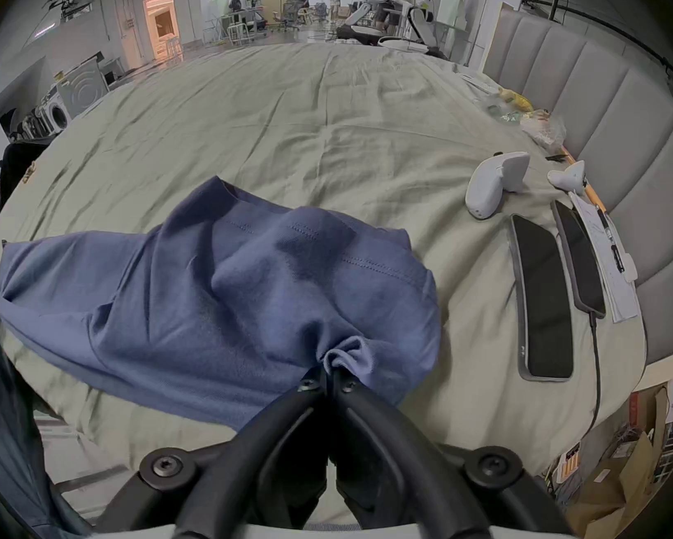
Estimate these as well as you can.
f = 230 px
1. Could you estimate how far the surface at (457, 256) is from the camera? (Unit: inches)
6.9
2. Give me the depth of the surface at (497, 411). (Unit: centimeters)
11.9
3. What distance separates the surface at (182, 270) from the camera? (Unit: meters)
0.141
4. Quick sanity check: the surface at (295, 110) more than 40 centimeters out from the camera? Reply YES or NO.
NO
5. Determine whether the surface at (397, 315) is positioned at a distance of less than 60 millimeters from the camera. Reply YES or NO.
NO
